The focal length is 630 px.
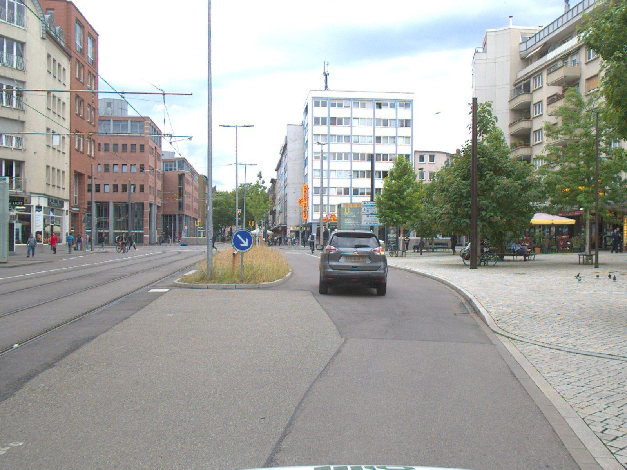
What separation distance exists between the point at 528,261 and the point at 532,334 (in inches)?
1049

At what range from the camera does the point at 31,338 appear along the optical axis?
367 inches

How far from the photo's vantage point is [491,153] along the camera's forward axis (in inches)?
1242

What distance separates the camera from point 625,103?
38.3ft

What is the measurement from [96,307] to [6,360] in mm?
5948

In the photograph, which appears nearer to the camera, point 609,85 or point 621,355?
point 621,355

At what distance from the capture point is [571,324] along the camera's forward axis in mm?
10827

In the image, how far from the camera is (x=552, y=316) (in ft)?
38.7

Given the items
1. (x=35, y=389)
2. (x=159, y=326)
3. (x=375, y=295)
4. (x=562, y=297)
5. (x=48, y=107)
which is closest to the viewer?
(x=35, y=389)

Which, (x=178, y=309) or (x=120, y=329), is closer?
(x=120, y=329)

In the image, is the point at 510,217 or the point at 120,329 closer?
the point at 120,329

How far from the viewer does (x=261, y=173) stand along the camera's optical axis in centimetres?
4836

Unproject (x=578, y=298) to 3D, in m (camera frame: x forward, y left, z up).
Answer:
(15.21, -6.45, -1.47)

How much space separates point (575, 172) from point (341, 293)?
19.5 m

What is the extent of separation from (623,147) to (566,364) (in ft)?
19.9

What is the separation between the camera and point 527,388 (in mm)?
6466

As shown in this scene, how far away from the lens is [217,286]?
707 inches

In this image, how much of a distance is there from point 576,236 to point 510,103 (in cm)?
2574

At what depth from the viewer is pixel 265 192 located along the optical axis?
160 feet

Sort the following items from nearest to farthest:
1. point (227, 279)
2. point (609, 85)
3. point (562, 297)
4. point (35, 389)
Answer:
point (35, 389)
point (609, 85)
point (562, 297)
point (227, 279)

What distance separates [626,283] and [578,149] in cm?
1508

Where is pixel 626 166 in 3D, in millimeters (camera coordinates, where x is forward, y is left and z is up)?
(11551, -5780, 1212)

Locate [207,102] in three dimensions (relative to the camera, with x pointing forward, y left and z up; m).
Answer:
(19.05, 3.17, 3.80)
